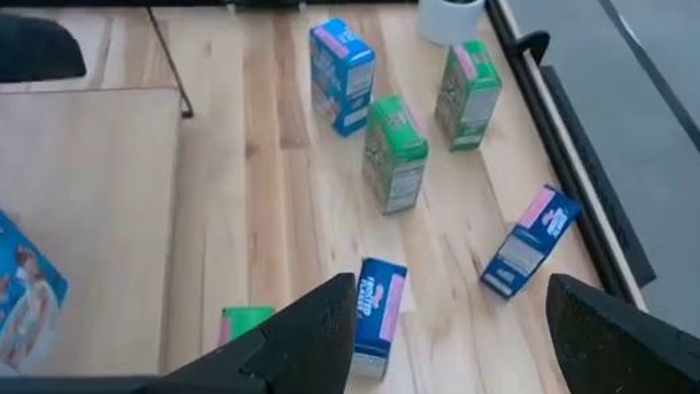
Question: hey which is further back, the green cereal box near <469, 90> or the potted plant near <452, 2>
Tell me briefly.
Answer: The potted plant, by depth.

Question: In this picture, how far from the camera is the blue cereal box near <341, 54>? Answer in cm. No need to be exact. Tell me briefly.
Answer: Looks like 49 cm.

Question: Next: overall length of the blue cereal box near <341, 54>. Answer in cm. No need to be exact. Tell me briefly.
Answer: 14 cm end to end.

